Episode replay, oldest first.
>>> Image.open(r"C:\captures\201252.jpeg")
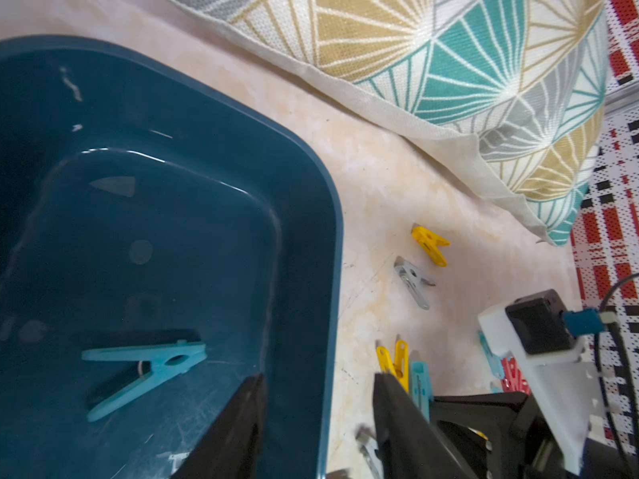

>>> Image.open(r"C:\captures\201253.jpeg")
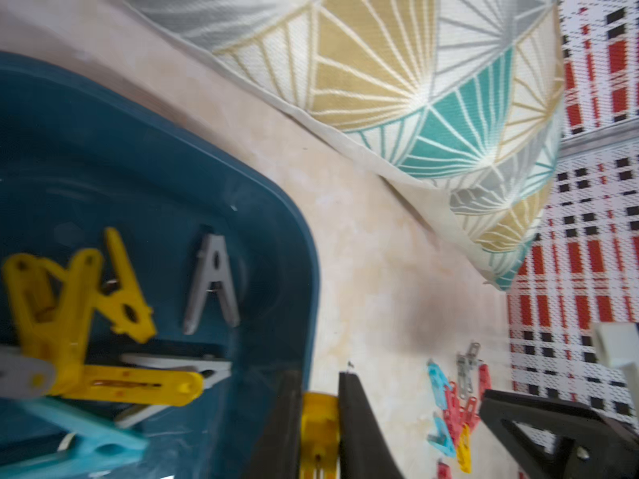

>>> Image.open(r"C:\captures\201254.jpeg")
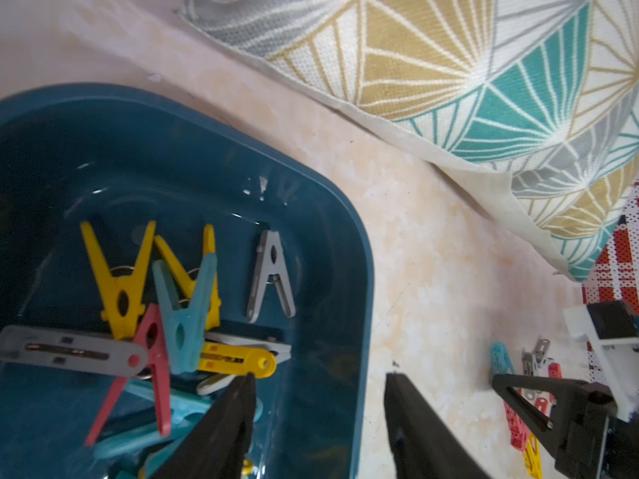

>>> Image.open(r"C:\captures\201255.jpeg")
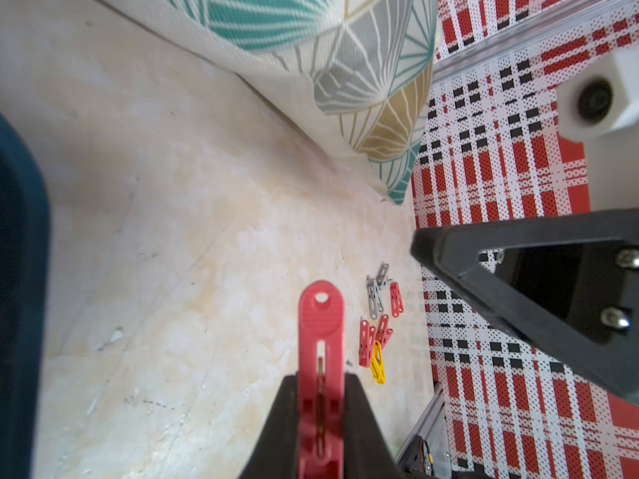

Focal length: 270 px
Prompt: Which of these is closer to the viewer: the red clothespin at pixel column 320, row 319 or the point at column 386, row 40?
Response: The red clothespin at pixel column 320, row 319 is closest.

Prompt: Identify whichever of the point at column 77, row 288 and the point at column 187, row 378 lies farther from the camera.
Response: The point at column 187, row 378, by depth.

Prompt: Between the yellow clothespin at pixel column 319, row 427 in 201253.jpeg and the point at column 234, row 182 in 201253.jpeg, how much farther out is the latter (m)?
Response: Roughly 0.063 m farther from the camera.

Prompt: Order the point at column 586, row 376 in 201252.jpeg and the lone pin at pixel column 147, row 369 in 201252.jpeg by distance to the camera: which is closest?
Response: Should be the lone pin at pixel column 147, row 369 in 201252.jpeg.

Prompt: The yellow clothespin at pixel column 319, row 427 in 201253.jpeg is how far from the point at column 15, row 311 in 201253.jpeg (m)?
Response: Around 0.129 m.

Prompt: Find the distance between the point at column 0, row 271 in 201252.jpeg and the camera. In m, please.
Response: It's 0.122 m away.

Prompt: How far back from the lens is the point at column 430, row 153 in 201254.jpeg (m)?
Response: Estimated at 0.203 m.

